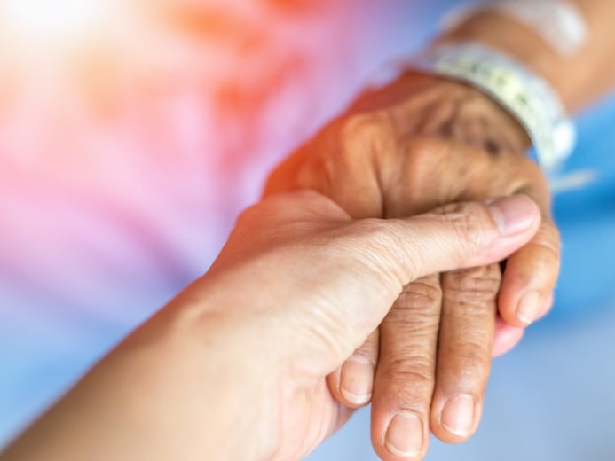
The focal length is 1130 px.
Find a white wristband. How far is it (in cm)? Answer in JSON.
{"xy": [508, 94], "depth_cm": 37.6}
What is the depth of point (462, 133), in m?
0.359
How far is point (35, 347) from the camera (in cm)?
41.7
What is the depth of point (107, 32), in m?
0.430
